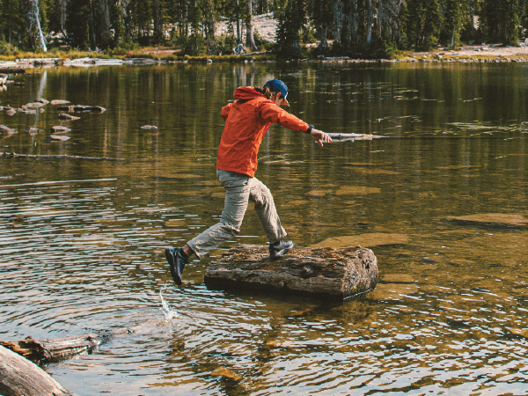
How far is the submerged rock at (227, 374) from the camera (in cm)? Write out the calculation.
Edge pixels: (212, 371), (241, 378)
True size: about 25.8 cm
Size in pixels = sqrt((241 - 212)^2 + (378 - 371)^2) = 30 px
Focal length: about 610 px
Distance from the camera = focal length * true size / size in pixels = 610 * 25.8 / 30 = 524.6 cm
